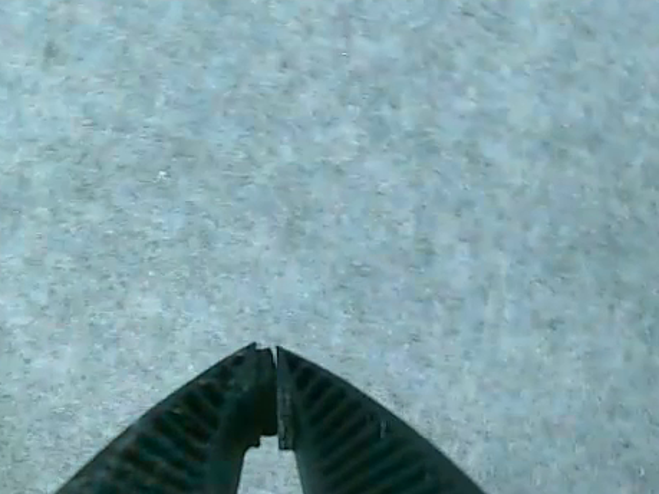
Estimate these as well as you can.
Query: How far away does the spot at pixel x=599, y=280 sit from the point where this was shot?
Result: Approximately 11.1in
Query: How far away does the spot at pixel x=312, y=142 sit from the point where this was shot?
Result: Approximately 10.8in
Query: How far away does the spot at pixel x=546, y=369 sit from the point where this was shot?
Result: Approximately 11.2in
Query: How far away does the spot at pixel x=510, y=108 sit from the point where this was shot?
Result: Approximately 10.8in
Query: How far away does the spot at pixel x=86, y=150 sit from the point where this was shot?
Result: Approximately 10.8in
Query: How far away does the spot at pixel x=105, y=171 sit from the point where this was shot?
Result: Approximately 10.8in
